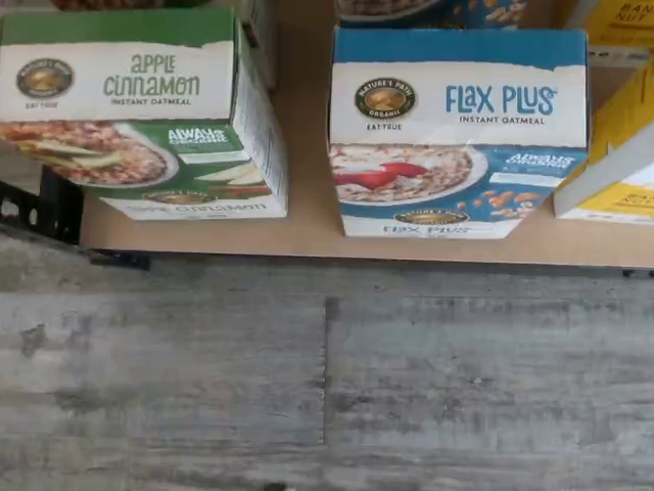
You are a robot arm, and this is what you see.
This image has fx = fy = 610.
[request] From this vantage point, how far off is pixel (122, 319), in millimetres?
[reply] 583 mm
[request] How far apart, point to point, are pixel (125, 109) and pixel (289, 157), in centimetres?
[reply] 21.2 cm
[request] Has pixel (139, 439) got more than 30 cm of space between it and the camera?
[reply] yes
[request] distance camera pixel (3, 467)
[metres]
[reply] 0.574 m
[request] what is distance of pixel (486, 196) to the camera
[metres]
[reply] 0.366 m
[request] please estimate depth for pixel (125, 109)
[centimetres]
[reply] 30.8 cm
